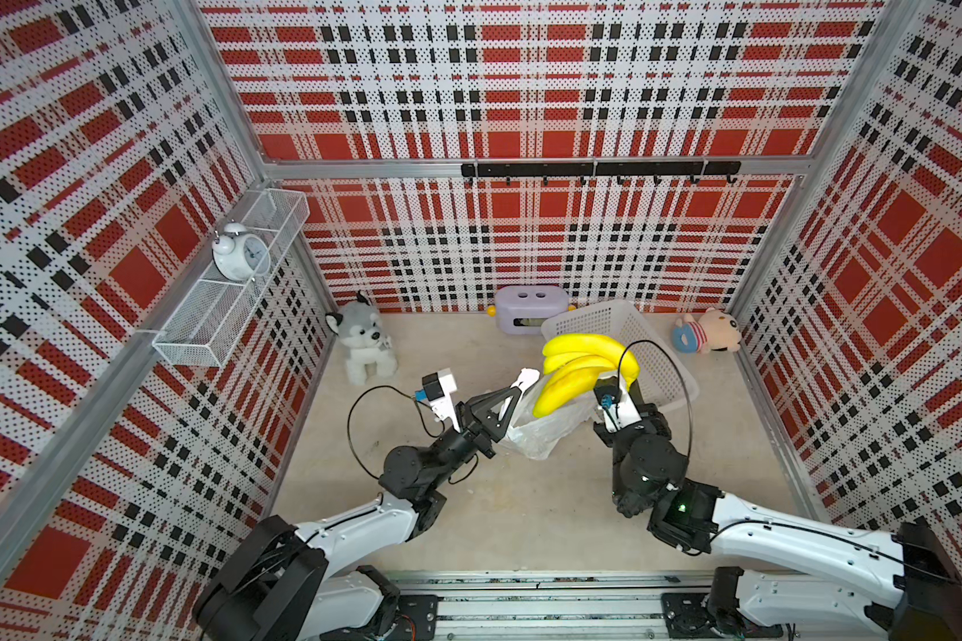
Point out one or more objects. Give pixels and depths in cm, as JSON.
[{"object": "white wire mesh shelf", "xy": [206, 323], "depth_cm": 70.7}, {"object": "white alarm clock", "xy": [240, 255], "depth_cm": 70.7}, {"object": "pink pig plush toy", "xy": [716, 330], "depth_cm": 110.5}]
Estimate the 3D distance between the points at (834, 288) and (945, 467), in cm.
39.2
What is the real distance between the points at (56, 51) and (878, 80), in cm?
126.9
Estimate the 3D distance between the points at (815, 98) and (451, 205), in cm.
78.3
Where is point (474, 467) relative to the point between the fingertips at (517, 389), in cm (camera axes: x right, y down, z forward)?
-7.0, 13.0, 3.0
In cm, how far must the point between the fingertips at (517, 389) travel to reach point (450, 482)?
19.7
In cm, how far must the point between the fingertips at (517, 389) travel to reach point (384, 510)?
25.5
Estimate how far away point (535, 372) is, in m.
0.645
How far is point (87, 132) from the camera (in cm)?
56.0
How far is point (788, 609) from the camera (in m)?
0.565
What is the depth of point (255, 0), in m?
0.709
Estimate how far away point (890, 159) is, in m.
0.754
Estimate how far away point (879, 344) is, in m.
0.778
